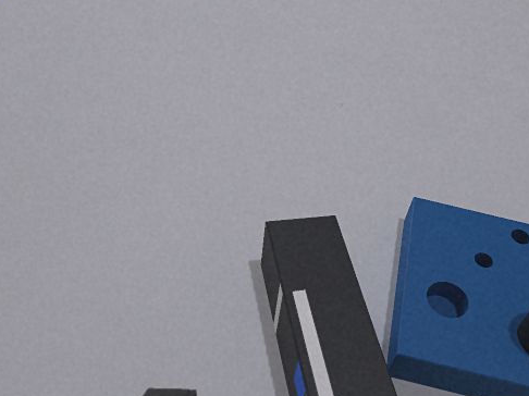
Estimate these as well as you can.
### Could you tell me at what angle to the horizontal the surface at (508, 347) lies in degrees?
0°

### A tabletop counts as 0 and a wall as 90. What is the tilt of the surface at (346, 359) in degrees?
0°

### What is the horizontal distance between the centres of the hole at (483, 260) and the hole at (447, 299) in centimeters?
3 centimeters

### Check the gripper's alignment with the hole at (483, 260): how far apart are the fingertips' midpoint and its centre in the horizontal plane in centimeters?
13 centimeters

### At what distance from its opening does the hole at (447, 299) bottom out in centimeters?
1 centimeter

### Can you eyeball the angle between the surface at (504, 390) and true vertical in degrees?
0°

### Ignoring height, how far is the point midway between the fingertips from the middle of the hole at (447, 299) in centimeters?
10 centimeters

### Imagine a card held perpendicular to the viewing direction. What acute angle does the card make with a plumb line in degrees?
46°

